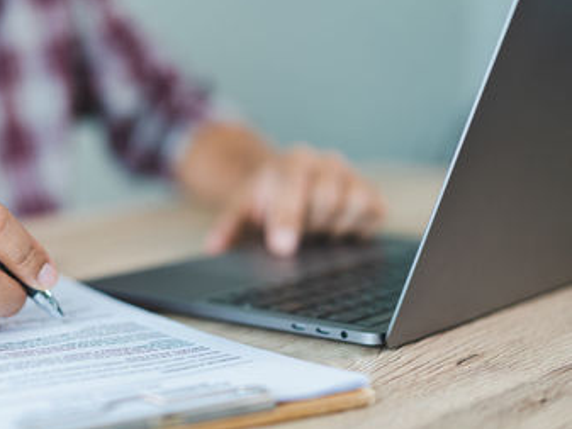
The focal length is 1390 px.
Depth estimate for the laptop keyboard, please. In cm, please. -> 83.5 cm
